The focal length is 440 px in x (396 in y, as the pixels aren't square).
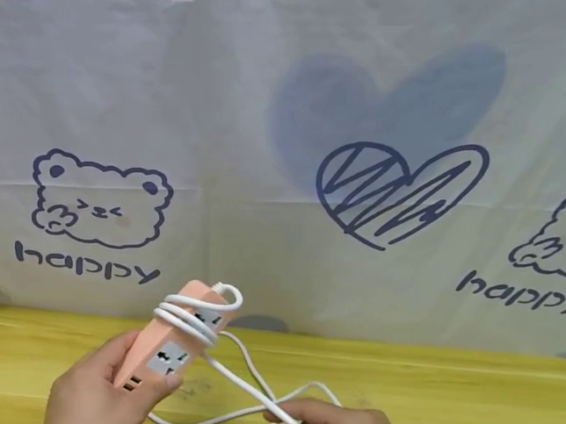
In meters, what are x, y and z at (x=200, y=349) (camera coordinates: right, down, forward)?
(-0.076, 0.143, 0.396)

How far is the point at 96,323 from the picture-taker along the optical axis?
0.675 metres

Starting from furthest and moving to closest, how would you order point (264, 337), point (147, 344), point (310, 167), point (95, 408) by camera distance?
point (264, 337) → point (310, 167) → point (147, 344) → point (95, 408)

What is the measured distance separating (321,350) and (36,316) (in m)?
0.472

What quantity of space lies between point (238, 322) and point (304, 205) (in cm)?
29.3

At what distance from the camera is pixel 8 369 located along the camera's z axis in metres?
0.562

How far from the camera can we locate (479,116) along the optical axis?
502 mm

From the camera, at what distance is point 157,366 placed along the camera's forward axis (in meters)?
0.371

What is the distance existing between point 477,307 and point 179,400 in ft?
1.506

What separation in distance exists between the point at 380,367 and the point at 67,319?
0.506 metres

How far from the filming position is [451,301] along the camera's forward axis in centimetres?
67.7

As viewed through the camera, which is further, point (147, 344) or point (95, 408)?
point (147, 344)

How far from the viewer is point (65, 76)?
44.6 cm

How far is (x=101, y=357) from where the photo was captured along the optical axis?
344 millimetres

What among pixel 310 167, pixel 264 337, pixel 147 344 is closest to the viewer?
pixel 147 344

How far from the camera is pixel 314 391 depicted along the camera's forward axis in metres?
0.556

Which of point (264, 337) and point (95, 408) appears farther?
point (264, 337)

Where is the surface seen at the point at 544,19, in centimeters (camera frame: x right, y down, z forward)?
(22.4, -18.3, 44.9)

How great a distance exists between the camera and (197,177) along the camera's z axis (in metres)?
0.524

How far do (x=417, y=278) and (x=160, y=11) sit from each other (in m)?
0.486

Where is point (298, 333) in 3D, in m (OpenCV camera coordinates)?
(0.025, 0.226, 0.732)

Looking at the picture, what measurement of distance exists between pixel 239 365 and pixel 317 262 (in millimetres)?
206
